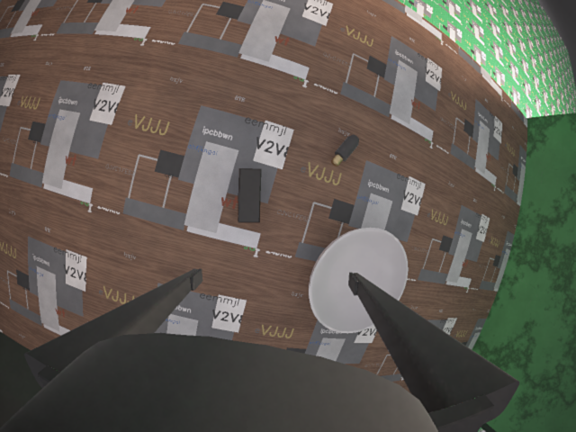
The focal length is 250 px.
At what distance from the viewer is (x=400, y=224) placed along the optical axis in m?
0.371

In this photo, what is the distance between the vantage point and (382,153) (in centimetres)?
34.7

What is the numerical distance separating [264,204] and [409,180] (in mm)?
230

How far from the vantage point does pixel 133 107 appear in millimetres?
260

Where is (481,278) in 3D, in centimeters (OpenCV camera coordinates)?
(45.3, 14.6, 45.6)

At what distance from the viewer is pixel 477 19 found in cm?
109.6

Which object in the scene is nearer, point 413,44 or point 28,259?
point 28,259

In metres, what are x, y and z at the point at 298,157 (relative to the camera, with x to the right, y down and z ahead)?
(0.013, -0.075, 0.319)

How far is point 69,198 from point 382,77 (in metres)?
0.489

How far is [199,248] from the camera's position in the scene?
0.305 m

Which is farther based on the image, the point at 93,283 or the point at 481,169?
the point at 481,169

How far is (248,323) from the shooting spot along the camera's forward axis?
0.333 m

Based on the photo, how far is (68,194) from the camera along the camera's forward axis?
0.250 m

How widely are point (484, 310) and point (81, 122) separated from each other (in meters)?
0.903

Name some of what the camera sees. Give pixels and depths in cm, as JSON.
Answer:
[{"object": "block", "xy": [249, 195], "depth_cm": 29.6}, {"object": "bowl", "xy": [364, 259], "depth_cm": 35.8}, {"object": "plug", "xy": [345, 149], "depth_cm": 31.4}]

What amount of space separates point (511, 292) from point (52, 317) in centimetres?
97.7

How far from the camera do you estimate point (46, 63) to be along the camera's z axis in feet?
0.673

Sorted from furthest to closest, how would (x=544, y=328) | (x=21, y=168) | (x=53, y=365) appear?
(x=544, y=328), (x=21, y=168), (x=53, y=365)
